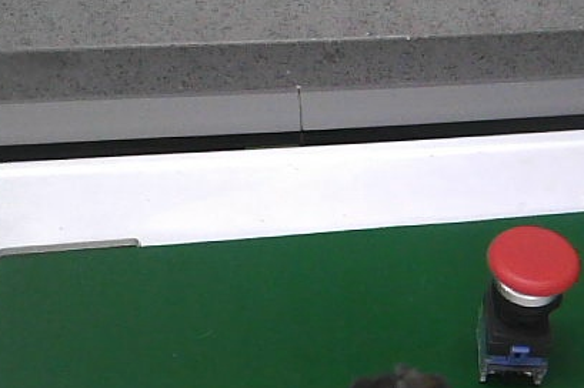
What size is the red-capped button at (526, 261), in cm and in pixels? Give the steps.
Physical size: about 3.7 cm
Edge pixels: (489, 261), (579, 261)
Size in the image = 579 - 489 = 90 px
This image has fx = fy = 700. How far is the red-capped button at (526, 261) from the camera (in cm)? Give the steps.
Depth = focal length * physical size / size in the image = 700 * 3.7 / 90 = 28.8 cm
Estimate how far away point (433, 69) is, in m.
0.52
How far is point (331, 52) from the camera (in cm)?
49.7
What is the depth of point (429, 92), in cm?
54.1
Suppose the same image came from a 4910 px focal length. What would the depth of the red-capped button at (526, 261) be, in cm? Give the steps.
Depth = focal length * physical size / size in the image = 4910 * 3.7 / 90 = 201.9 cm
